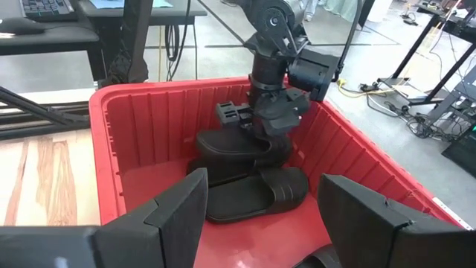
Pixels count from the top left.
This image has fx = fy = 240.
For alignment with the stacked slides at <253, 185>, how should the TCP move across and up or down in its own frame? The gripper should go 0.022 meters to the right and 0.237 meters down.
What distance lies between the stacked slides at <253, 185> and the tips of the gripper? 0.436 meters, roughly.
